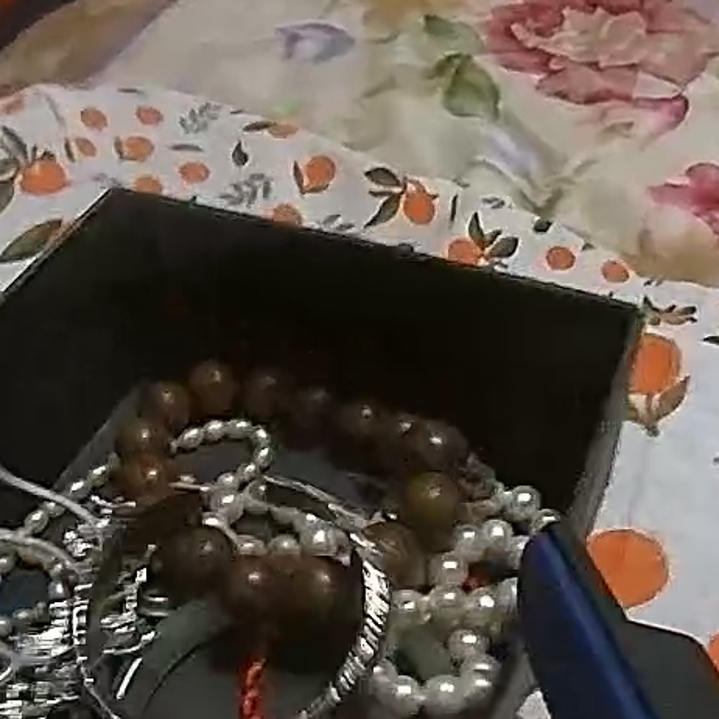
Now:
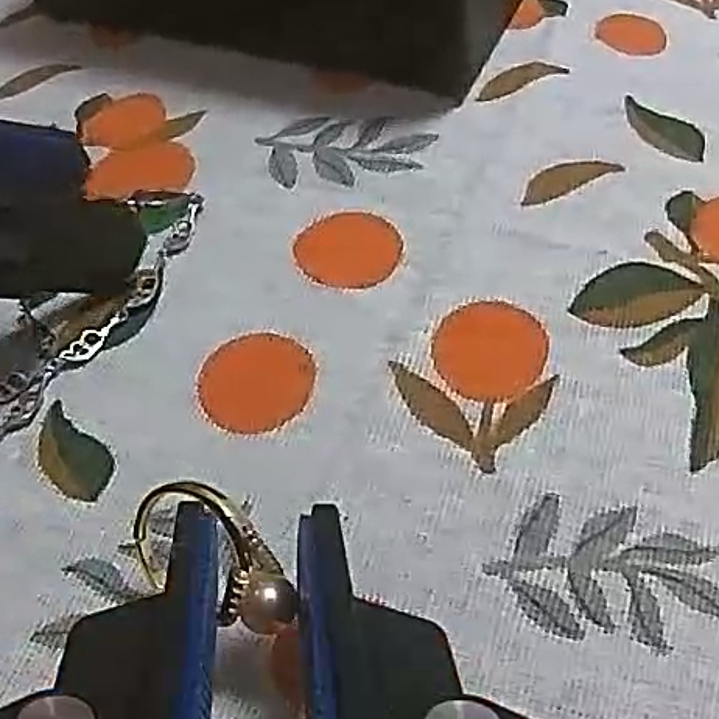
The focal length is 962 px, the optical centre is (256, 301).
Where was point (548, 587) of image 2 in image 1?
out of view
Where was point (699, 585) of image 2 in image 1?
out of view
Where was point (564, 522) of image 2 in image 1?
out of view
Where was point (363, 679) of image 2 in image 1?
on the gripper
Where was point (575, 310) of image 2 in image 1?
out of view
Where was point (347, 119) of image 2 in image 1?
out of view
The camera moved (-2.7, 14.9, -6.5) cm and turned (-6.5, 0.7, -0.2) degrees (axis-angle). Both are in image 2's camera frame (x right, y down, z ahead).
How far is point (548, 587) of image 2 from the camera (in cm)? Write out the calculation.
In image 1: out of view, so can't triangulate
Estimated depth ≈ 13.5 cm
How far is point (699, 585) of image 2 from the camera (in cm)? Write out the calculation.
In image 1: out of view, so can't triangulate
Estimated depth ≈ 13.0 cm
